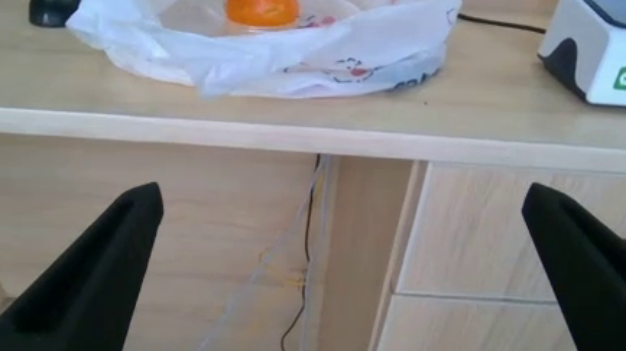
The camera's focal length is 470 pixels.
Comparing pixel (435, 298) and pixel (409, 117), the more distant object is pixel (435, 298).
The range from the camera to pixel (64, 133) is 321 mm.
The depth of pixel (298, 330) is 1092 mm.
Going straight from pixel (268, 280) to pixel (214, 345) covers 281 mm.
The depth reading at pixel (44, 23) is 449 mm.
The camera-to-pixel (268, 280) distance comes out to 1008 mm.
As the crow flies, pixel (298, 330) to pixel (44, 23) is 846 mm.
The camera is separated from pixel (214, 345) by 1145 mm.
